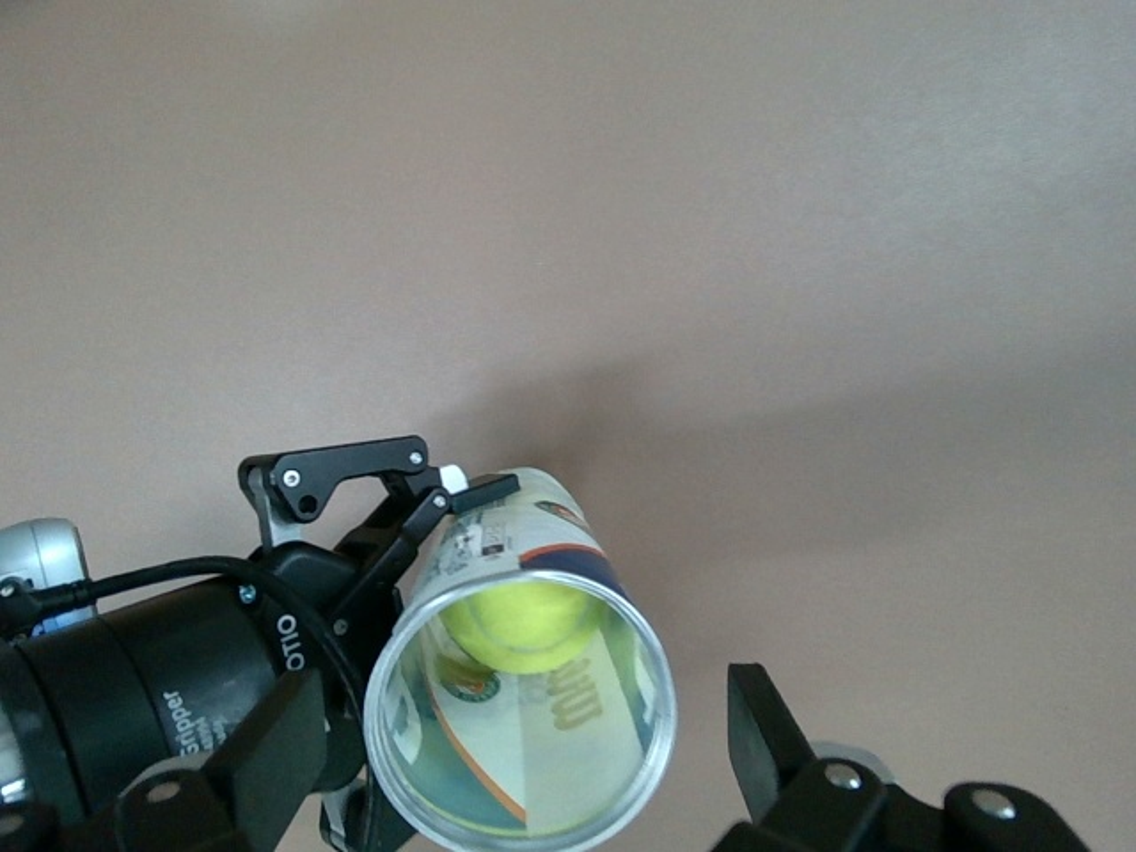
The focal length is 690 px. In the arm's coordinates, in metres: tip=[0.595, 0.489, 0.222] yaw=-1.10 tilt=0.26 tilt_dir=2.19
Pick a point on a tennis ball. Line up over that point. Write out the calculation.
Tennis ball: at (519, 622)
Where the gripper would land: (580, 591)
Error right in the image ≈ -0.021 m
Error up in the image ≈ -0.013 m
Image right, in the arm's axes = (cos(yaw), sin(yaw)) = (cos(-1.10), sin(-1.10)) = (0.454, -0.891)
Image up, in the arm's axes = (-sin(yaw), cos(yaw)) = (0.891, 0.454)
Move = error right * image right + error up * image up = -0.021 * (0.454, -0.891) + (-0.013) * (0.891, 0.454) = (-0.021, 0.013) m
New position = tip + move = (0.595, 0.489) + (-0.021, 0.013) = (0.574, 0.502) m
Distance to move = sqrt((-0.021)^2 + 0.013^2) = 0.025 m
Lined up already (within 0.02 m)? 0.025 >= 0.02, so no
